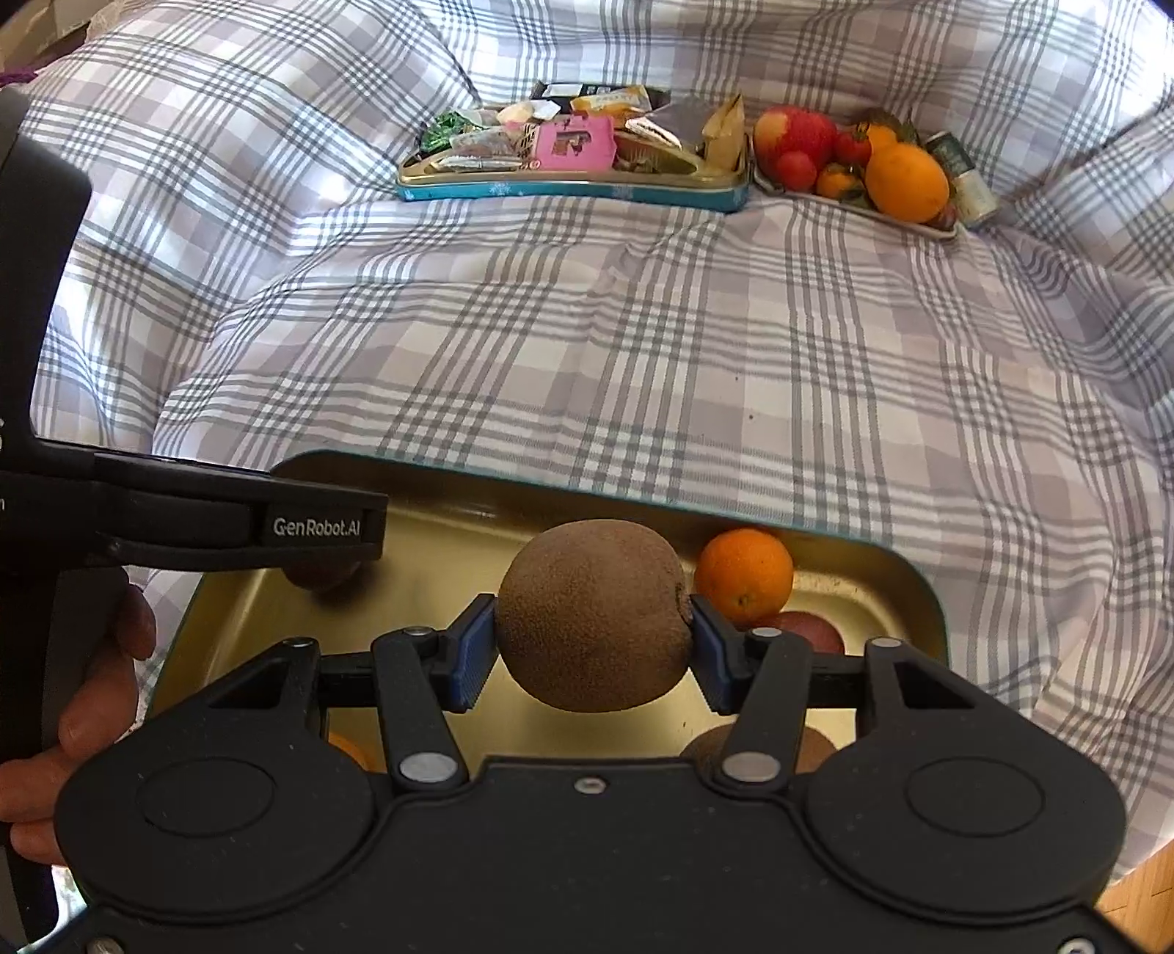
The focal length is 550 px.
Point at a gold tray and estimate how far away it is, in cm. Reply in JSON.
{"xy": [454, 528], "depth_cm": 24.0}
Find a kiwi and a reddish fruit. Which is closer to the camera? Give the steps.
Kiwi: pixel (593, 617), depth ≈ 11.4 cm
Reddish fruit: pixel (853, 147), depth ≈ 34.8 cm
Comparison: 11.4 < 34.8
Closer: kiwi
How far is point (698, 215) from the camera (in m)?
0.359
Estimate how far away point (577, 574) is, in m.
0.119
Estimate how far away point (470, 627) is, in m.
0.109
